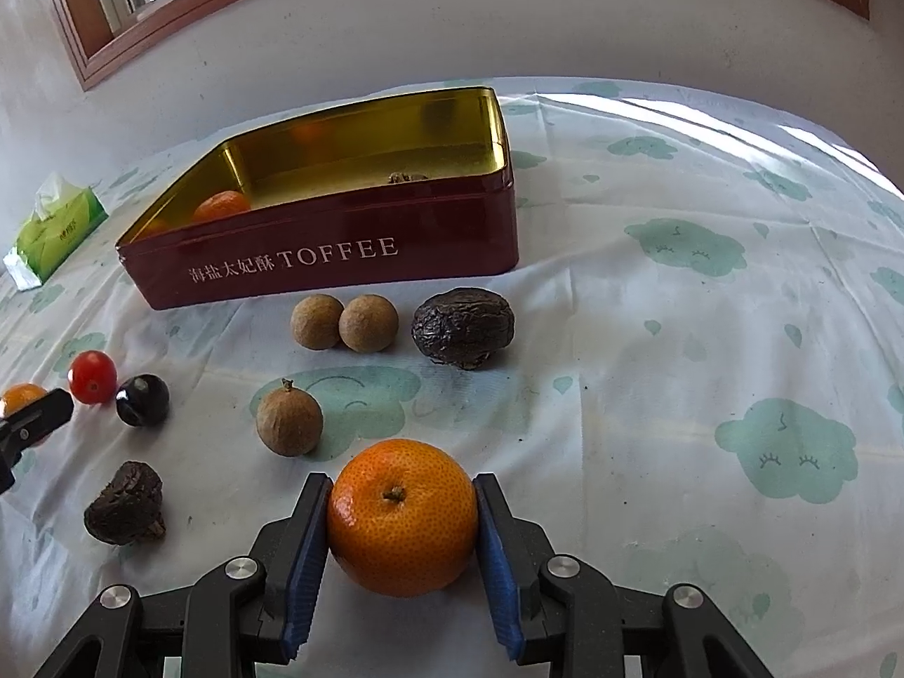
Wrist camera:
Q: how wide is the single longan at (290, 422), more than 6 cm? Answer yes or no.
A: No
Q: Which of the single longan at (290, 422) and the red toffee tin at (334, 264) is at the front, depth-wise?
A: The single longan
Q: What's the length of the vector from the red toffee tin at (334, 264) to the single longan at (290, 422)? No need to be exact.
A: About 9 cm
